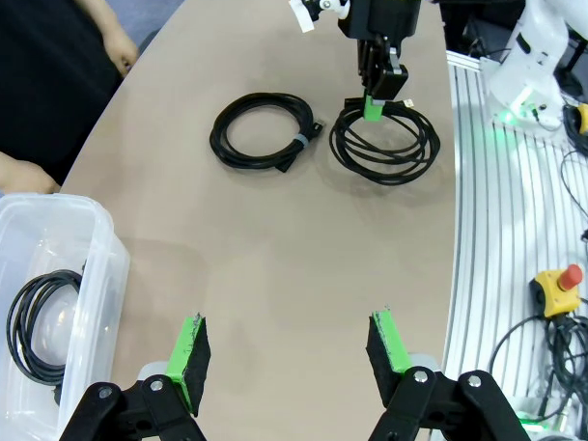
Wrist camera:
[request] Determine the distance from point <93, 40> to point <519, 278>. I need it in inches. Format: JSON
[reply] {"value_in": 36.5}
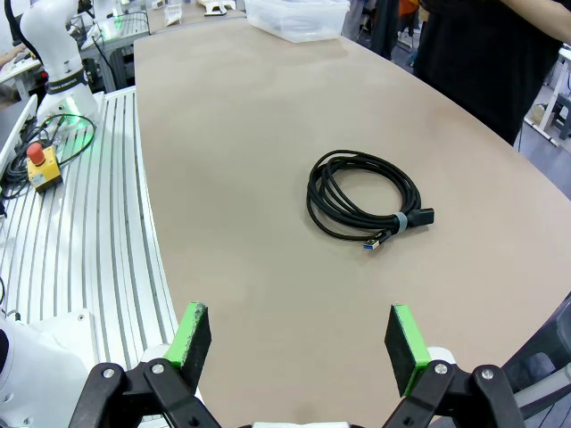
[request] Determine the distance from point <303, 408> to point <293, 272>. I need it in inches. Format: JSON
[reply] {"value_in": 5.1}
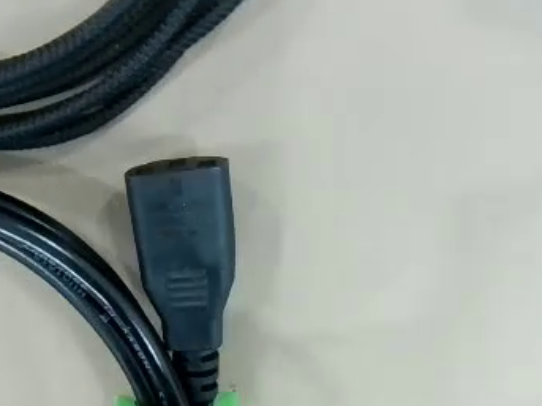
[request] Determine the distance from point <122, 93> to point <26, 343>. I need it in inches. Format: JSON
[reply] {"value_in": 2.9}
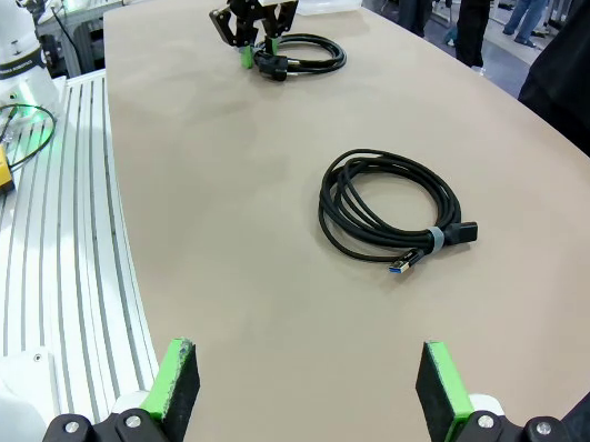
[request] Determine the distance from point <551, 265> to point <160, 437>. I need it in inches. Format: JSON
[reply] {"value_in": 14.8}
